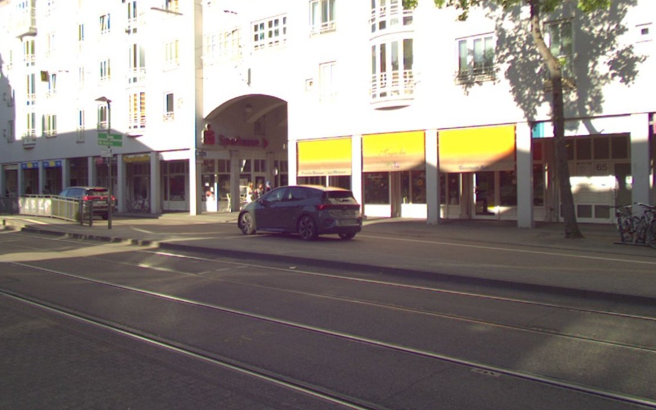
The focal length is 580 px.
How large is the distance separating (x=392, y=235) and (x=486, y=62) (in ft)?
22.3

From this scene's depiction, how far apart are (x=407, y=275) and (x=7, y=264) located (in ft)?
27.5

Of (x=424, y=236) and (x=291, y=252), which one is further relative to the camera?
(x=424, y=236)

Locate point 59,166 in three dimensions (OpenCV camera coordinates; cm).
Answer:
(-1823, -251, 3775)

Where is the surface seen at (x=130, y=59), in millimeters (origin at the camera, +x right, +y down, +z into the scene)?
(-11358, -8148, 32111)

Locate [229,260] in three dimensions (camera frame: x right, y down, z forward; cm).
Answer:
(-216, 118, 1261)

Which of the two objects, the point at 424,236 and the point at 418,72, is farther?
the point at 418,72

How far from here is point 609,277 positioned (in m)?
9.38

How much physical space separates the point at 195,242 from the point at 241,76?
14543 mm

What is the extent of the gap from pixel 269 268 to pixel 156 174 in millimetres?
22227

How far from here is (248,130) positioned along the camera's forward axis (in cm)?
3265

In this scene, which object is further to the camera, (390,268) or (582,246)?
(582,246)

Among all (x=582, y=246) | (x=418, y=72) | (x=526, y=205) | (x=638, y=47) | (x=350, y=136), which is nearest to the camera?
(x=582, y=246)

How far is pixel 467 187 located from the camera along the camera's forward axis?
24.0m

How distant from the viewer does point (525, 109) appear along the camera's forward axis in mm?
19613

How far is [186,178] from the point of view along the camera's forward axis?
1360 inches

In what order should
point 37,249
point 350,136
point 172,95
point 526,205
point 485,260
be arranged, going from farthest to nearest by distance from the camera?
point 172,95, point 350,136, point 526,205, point 37,249, point 485,260

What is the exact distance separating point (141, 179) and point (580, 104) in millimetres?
27466

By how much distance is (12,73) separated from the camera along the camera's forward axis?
41708 millimetres

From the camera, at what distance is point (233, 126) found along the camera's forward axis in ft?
104

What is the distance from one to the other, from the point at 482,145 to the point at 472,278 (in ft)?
39.8

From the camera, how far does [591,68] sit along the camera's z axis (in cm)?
1845

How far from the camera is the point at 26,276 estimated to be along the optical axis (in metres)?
10.1
